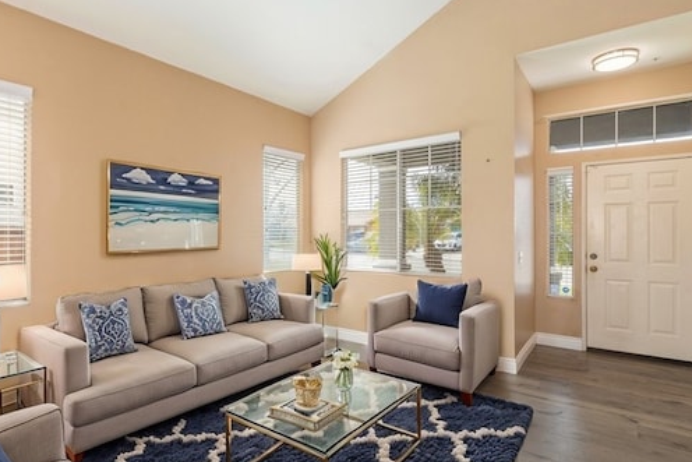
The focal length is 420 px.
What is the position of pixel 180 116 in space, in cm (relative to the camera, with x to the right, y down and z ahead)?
(-157, -108, 385)

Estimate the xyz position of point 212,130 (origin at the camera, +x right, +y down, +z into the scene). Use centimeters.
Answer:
(-136, -102, 416)

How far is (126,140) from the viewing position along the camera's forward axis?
135 inches

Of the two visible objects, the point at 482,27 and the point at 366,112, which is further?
the point at 366,112

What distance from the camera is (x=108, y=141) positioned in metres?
3.29

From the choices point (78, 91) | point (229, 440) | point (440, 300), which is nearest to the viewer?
point (229, 440)

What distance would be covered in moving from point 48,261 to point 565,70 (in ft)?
16.1

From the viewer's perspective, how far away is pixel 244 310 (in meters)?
3.92

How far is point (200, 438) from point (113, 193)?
205 centimetres

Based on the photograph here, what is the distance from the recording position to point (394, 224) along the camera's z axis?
476 cm

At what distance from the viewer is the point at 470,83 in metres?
4.17

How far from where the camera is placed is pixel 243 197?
449cm

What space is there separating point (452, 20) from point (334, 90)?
4.87ft

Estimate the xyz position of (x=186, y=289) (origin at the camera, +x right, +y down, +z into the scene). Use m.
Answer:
(-1.39, 0.51, 3.53)

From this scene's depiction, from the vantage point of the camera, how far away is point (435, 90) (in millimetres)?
4383

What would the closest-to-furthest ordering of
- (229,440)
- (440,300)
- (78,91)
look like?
(229,440), (78,91), (440,300)

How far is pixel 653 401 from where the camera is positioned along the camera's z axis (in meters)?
3.38

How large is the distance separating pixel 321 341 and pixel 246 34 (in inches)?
114

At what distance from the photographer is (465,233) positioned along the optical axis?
165 inches

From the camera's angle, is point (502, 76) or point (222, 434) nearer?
point (222, 434)

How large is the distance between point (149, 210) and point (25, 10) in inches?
65.4

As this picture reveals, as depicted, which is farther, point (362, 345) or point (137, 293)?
point (362, 345)

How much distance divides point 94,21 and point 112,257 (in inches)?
72.6
